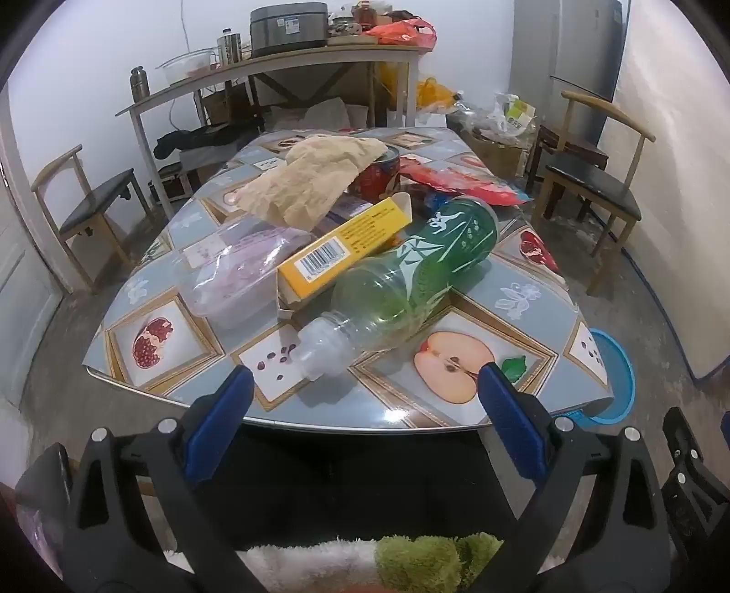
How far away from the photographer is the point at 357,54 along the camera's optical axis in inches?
24.50

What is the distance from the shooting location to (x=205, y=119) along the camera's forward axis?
3.871 feet

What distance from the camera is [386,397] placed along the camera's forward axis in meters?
0.201

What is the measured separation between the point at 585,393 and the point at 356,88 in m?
1.833

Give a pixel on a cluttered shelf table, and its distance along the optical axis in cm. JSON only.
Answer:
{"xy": [273, 68], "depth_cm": 64.3}

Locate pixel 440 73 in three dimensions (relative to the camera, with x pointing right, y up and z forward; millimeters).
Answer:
(557, 1637, 1588)

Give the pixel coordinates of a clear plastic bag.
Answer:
[237,274]

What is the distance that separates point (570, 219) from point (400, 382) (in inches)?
63.25

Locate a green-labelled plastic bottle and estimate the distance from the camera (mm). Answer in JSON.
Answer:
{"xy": [411, 269], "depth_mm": 201}

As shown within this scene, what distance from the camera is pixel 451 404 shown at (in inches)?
7.68

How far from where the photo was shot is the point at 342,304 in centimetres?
19.4

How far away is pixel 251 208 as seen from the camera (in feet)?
0.876

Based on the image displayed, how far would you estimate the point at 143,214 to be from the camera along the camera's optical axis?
1.376 m

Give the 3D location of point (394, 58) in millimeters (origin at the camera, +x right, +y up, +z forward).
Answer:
(84, 710, 635)

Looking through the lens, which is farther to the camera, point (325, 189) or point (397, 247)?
point (325, 189)

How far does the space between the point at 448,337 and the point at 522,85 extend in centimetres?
214.2

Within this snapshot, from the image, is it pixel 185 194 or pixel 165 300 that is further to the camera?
pixel 185 194

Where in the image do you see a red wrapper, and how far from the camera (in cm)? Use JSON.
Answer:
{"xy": [460, 179], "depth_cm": 36.0}

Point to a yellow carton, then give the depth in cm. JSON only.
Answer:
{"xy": [341, 246], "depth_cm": 21.1}

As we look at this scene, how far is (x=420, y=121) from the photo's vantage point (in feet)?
4.839

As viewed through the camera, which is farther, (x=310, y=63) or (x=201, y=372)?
(x=310, y=63)

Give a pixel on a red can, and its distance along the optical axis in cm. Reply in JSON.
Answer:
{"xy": [381, 176], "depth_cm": 28.7}

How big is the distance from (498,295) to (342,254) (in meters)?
0.166
